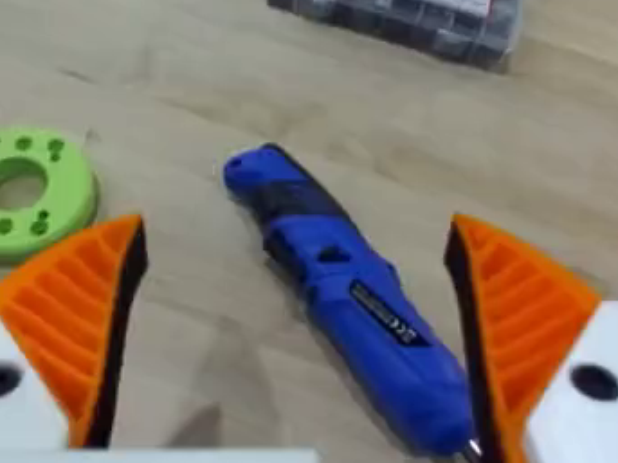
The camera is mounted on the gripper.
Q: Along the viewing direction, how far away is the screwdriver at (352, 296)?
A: 35.1 cm
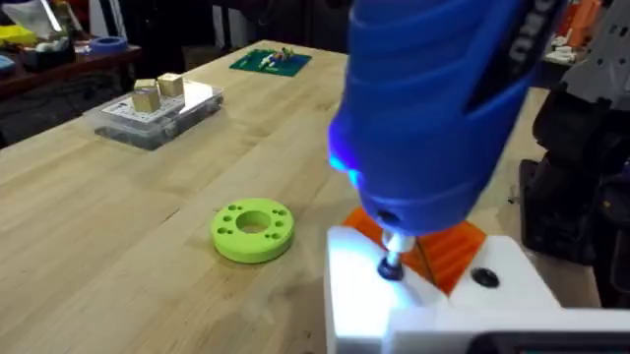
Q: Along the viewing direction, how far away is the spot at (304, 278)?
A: 35.7 cm
